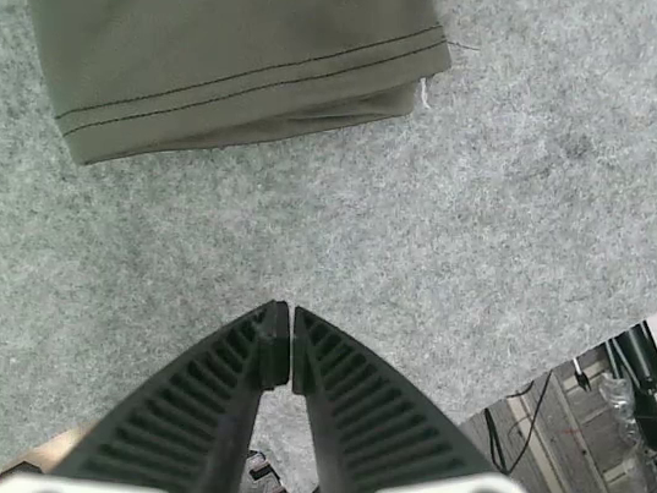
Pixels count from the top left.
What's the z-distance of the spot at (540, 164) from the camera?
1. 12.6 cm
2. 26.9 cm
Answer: 2. 26.9 cm
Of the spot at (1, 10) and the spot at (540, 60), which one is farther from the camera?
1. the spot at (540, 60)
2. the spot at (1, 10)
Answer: 1. the spot at (540, 60)
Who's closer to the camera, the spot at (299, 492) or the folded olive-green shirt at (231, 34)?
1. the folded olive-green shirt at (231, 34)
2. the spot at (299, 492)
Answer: 1. the folded olive-green shirt at (231, 34)
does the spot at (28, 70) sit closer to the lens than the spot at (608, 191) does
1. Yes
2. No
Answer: 1. Yes
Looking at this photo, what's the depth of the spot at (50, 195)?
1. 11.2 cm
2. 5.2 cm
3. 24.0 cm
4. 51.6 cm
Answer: 3. 24.0 cm
